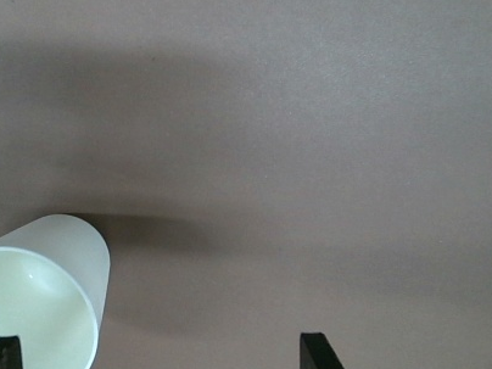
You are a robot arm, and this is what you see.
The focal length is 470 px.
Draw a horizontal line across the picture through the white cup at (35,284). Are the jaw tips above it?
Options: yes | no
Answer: no
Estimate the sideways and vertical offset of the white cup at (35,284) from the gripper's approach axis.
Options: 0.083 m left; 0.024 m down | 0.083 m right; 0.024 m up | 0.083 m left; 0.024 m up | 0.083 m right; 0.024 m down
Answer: 0.083 m left; 0.024 m down
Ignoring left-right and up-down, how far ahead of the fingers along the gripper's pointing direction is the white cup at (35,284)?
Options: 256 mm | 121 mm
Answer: 121 mm
